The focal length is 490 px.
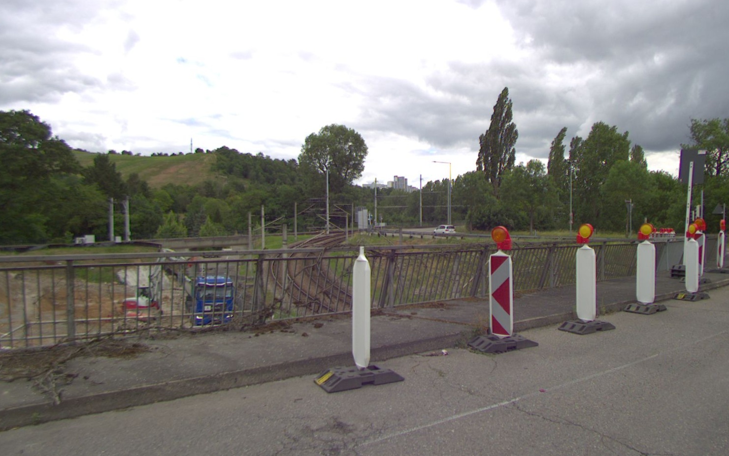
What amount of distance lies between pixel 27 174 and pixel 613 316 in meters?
85.9

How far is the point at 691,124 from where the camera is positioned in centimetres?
6715

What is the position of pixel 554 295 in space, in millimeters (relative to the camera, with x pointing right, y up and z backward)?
(3707, -1255, -9343)

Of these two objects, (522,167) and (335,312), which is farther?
(522,167)

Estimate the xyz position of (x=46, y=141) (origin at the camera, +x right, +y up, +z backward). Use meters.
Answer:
(-45.44, 11.92, -72.43)

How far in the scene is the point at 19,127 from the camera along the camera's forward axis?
73.0 meters

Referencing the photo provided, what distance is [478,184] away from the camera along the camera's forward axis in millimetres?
68808

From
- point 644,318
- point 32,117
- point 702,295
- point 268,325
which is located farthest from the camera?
point 32,117

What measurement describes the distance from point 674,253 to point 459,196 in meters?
58.4

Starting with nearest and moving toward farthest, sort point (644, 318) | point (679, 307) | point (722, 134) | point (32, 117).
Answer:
point (644, 318), point (679, 307), point (722, 134), point (32, 117)

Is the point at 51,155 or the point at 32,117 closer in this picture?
the point at 51,155

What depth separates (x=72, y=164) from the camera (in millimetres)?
81631

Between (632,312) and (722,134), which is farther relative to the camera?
(722,134)

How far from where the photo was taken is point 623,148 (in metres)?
76.9

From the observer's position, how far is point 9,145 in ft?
230

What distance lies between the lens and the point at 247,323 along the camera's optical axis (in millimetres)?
37686

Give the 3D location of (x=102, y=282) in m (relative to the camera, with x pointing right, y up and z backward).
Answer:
(-32.16, -6.49, -61.85)

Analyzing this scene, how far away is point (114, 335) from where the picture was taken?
111 ft

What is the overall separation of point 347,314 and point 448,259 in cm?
2764

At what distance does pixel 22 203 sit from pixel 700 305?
89.7m

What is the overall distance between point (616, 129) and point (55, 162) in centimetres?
8503

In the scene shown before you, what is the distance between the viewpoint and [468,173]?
71094 millimetres

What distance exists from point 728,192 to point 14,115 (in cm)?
9736
